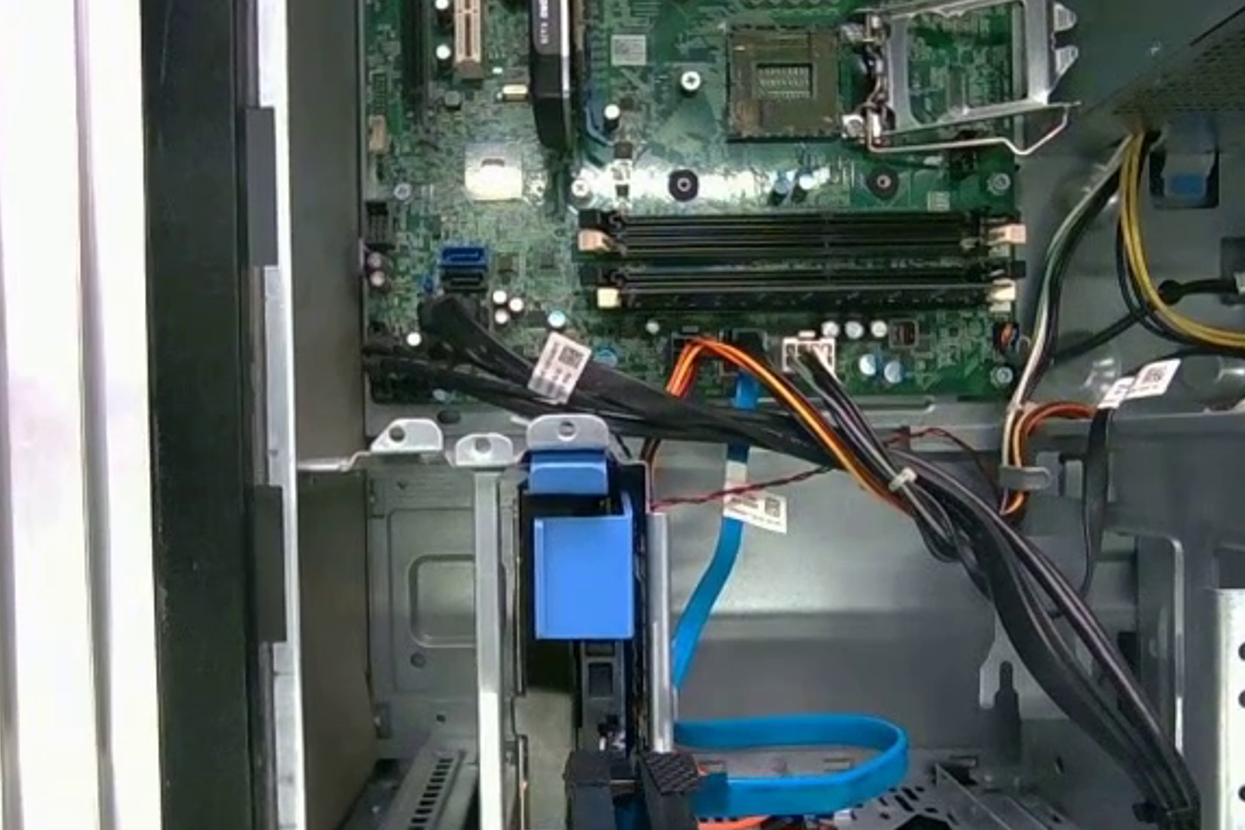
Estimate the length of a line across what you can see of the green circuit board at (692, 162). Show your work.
Real size ≈ 24.4 cm
Edges: (368, 162), (1013, 162)
Size in the image = 1013 − 368 = 645 px
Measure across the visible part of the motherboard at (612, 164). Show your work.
Real size ≈ 24.5 cm
Edges: (368, 164), (1015, 164)
Size in the image = 1015 − 368 = 647 px
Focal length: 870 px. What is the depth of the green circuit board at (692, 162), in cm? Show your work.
Depth = focal length × real size / size in the image = 870 × 24.4 / 645 = 32.9 cm
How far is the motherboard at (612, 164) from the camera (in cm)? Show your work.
Depth = focal length × real size / size in the image = 870 × 24.5 / 647 = 32.9 cm
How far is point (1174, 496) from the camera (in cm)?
24.1
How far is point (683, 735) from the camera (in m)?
0.236
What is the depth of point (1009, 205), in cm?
32.2
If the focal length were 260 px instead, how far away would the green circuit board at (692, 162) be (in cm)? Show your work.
Depth = focal length × real size / size in the image = 260 × 24.4 / 645 = 9.8 cm
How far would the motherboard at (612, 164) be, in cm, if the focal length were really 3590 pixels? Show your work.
Depth = focal length × real size / size in the image = 3590 × 24.5 / 647 = 135.9 cm
